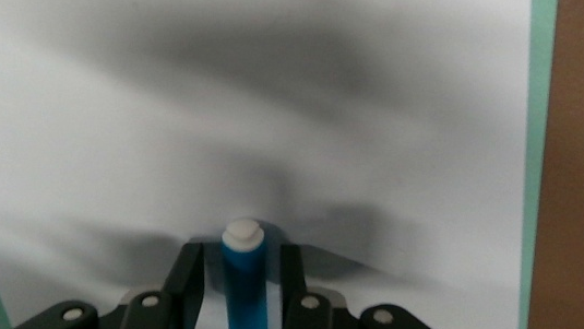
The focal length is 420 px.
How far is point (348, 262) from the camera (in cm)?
16.2
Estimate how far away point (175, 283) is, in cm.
13.0
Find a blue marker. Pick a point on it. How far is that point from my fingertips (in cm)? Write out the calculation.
Where the fingertips would meet: pixel (243, 271), depth ≈ 16.4 cm
Blue marker: pixel (242, 236), depth ≈ 14.9 cm
Ahead = object depth - fingertip depth = 14.9 - 16.4 = -1.5 cm
Right of the fingertips ≈ 0.1 cm
Down from the fingertips ≈ -1.8 cm
Straight-line distance = √(ahead² + right² + down²) = √((-1.5)² + 0.1² + (-1.8)²) = 2.3 cm
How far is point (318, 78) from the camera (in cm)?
14.2
